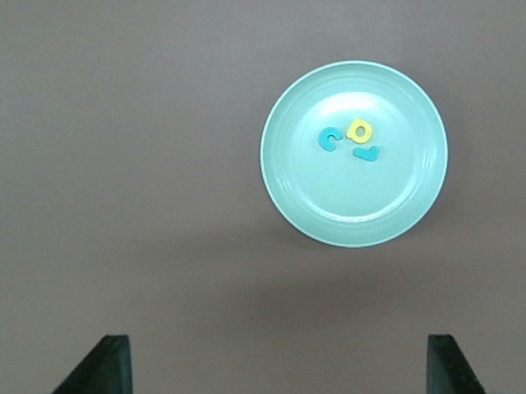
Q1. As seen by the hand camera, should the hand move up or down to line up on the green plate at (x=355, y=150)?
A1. up

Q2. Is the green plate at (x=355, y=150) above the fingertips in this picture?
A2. yes

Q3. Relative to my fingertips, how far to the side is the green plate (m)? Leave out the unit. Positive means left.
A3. -0.057

